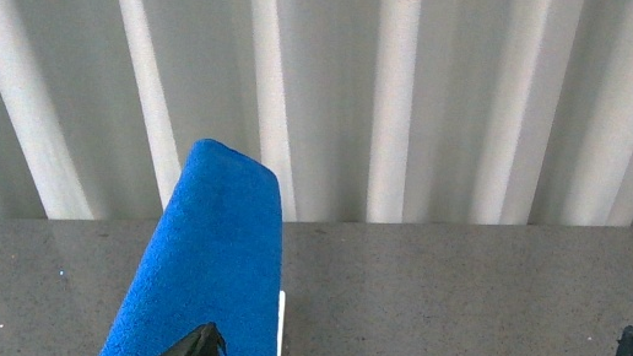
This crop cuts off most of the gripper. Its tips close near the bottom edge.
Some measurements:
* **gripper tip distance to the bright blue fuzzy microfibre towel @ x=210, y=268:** 0.253 metres
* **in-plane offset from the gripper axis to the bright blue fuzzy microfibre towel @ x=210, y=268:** left by 0.114 metres / down by 0.110 metres
